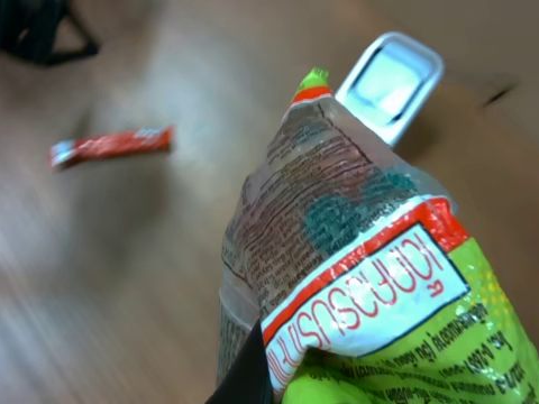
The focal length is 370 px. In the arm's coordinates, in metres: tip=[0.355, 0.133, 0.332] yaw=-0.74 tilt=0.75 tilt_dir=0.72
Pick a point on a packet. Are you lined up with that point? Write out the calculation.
Packet: pixel (358, 271)
Going straight down, the gripper lands at: (254, 324)
Offset right in the picture ≈ 0.013 m
Offset up in the picture ≈ 0.013 m
Picture right, in the arm's axes = (cos(yaw), sin(yaw)) = (cos(-0.74), sin(-0.74)) = (0.738, -0.674)
Picture up, in the arm's axes = (-sin(yaw), cos(yaw)) = (0.674, 0.738)
Move = offset right · picture right + offset up · picture up = 0.013 · (0.738, -0.674) + 0.013 · (0.674, 0.738) = (0.018, 0.001) m
Target = tip + move = (0.355, 0.133) + (0.018, 0.001) = (0.373, 0.134) m
Distance to move = √(0.018² + 0.001²) = 0.018 m
Lined up (within 0.02 m)? 0.018 < 0.02, so yes
